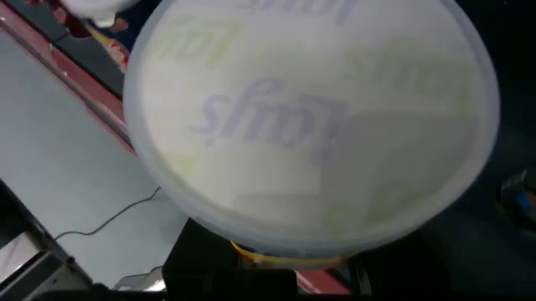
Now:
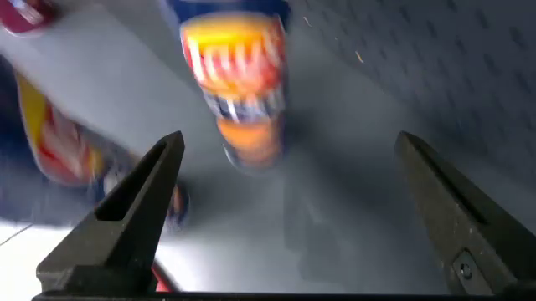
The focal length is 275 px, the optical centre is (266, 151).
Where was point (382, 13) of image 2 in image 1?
out of view
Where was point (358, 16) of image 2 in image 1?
out of view
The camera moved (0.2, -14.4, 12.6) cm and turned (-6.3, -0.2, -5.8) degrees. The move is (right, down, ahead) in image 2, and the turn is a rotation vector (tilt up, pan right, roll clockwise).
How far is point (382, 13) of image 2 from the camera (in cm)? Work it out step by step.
Same point in image 1: out of view, so can't triangulate
Depth by eye ≈ 25.0 cm
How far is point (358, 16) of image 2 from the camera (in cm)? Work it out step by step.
Same point in image 1: out of view, so can't triangulate
Depth by eye ≈ 27.0 cm
